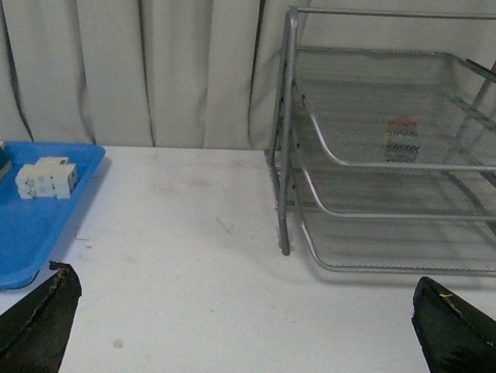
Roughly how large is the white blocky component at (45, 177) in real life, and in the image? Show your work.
Real size: about 8.4 cm
Opposite edges: (15, 178), (77, 177)
Size in the image = sqrt((77 - 15)^2 + (178 - 177)^2) = 62 px
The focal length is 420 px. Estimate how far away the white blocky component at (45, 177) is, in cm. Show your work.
Depth = focal length * real size / size in the image = 420 * 8.4 / 62 = 56.9 cm
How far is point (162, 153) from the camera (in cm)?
73.1
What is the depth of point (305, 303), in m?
0.437
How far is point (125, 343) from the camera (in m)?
0.391
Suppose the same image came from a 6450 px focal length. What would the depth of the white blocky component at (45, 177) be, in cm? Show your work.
Depth = focal length * real size / size in the image = 6450 * 8.4 / 62 = 873.9 cm
